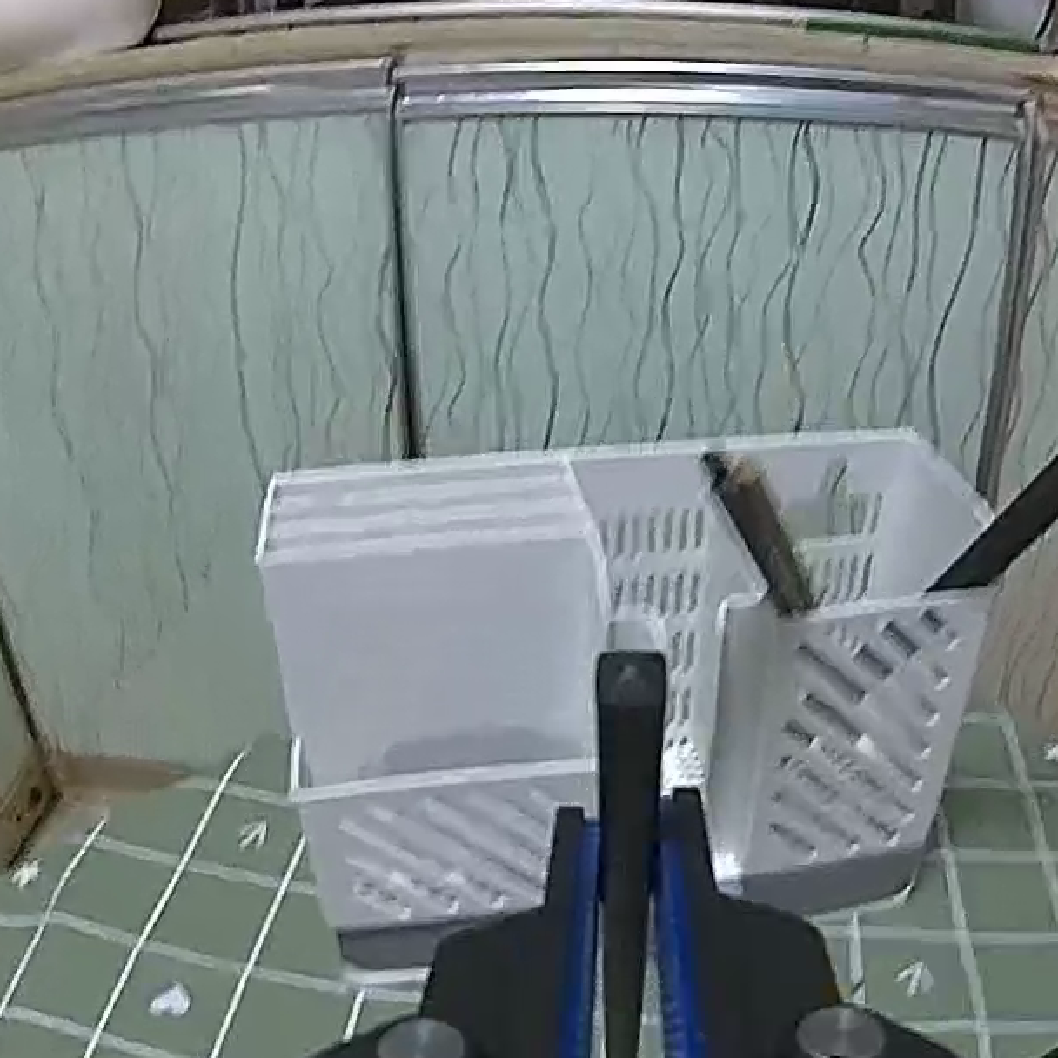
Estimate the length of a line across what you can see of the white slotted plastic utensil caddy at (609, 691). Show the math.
Physical span ≈ 23.6 cm
Opposite edges: (290, 721), (976, 658)
Span in the image = √((976 - 290)² + (721 - 658)²) = 689 px
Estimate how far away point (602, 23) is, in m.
0.664
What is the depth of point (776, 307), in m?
0.749
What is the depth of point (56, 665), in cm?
96.8
